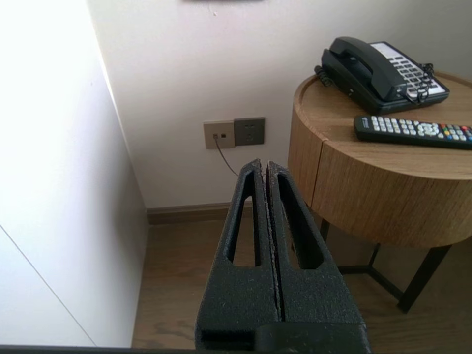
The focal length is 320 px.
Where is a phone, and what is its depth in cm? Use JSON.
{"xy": [391, 84], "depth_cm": 52.8}
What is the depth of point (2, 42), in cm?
41.4
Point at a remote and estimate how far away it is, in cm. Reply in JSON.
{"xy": [385, 129], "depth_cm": 49.4}
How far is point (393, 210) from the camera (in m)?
0.48
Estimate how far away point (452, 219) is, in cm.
48.1
